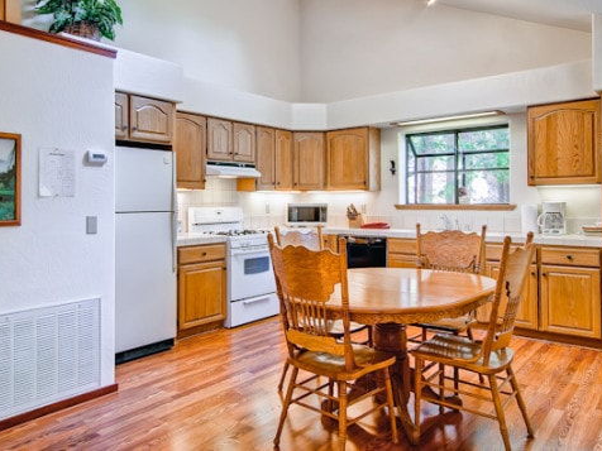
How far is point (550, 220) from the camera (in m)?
4.266
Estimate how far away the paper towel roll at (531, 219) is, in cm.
440.0
